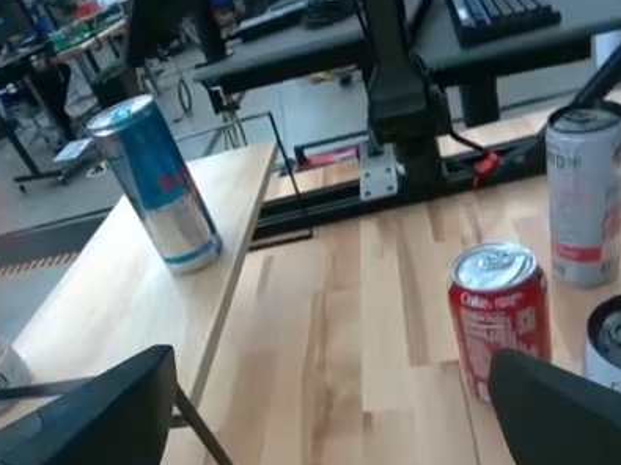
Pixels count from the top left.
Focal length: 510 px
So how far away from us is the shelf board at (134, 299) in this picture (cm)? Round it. 42
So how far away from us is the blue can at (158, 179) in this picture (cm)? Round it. 39
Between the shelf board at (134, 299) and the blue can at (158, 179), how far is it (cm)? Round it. 10
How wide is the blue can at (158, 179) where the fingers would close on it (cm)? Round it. 5
